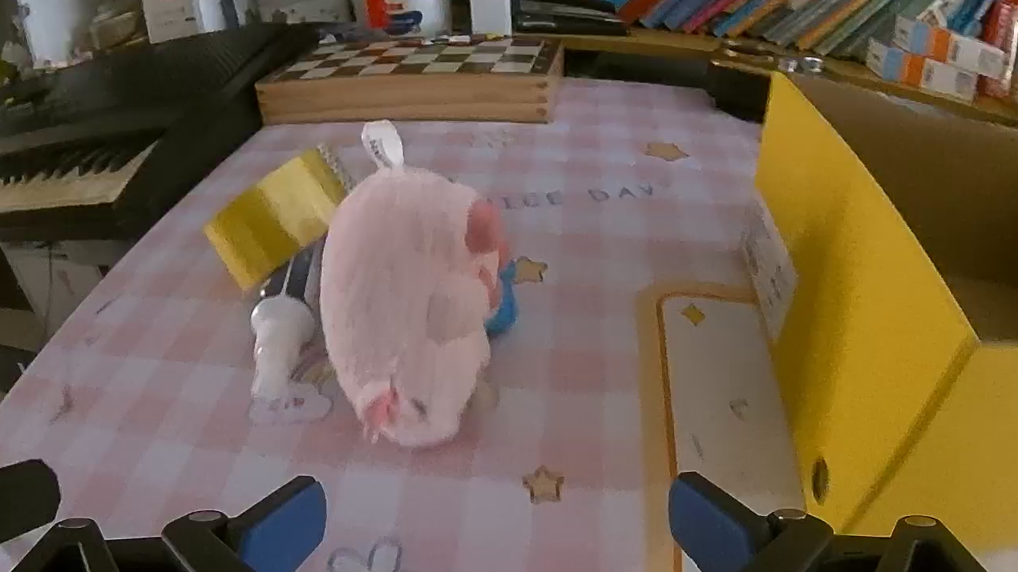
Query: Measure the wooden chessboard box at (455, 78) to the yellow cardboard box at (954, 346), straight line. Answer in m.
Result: Roughly 0.466m.
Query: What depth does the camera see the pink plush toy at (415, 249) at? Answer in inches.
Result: 8.4in.
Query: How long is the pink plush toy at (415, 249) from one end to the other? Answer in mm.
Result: That's around 102mm.
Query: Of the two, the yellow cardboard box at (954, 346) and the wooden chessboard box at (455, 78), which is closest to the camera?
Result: the yellow cardboard box
